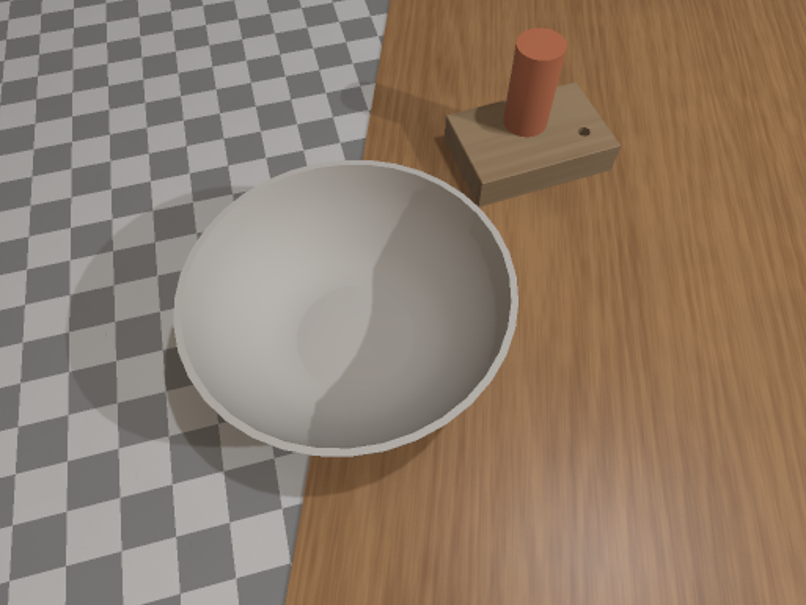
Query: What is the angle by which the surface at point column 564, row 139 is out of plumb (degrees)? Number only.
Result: 90
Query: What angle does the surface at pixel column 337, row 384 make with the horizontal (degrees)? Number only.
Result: 2
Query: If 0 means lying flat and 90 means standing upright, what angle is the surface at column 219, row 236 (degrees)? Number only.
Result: 73
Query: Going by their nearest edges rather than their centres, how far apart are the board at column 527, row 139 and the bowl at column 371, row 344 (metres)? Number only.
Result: 0.041
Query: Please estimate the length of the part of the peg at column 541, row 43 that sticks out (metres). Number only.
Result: 0.049
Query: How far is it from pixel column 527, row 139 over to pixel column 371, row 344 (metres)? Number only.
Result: 0.146
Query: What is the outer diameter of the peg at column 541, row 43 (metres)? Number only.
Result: 0.025
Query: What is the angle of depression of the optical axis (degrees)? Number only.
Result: 60
